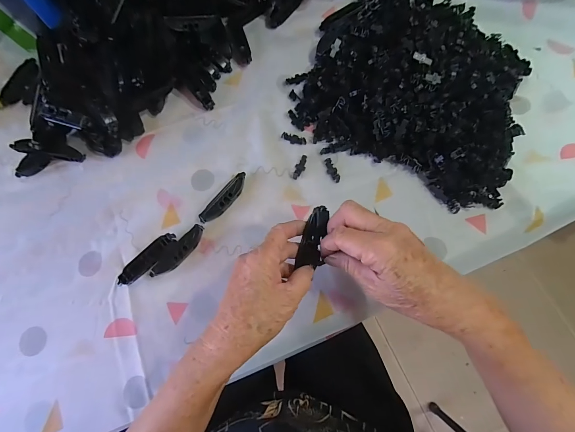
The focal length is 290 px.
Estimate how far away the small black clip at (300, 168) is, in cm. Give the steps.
Endpoints: (307, 156), (292, 178)
Real span ~ 3.5 cm
Span in the image = sqrt((307 - 292)**2 + (178 - 156)**2) = 27 px
Depth = focal length * real span / span in the image = 290 * 3.5 / 27 = 37.6 cm
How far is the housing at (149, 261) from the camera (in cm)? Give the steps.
Endpoints: (118, 284), (174, 234)
Real span ~ 9.1 cm
Span in the image = sqrt((174 - 118)**2 + (284 - 234)**2) = 75 px
Depth = focal length * real span / span in the image = 290 * 9.1 / 75 = 35.2 cm
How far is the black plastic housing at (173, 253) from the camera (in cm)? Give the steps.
Endpoints: (151, 277), (202, 226)
Real span ~ 8.9 cm
Span in the image = sqrt((202 - 151)**2 + (277 - 226)**2) = 72 px
Depth = focal length * real span / span in the image = 290 * 8.9 / 72 = 35.8 cm
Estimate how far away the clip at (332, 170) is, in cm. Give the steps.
Endpoints: (325, 159), (338, 182)
Real span ~ 3.5 cm
Span in the image = sqrt((338 - 325)**2 + (182 - 159)**2) = 26 px
Depth = focal length * real span / span in the image = 290 * 3.5 / 26 = 39.0 cm
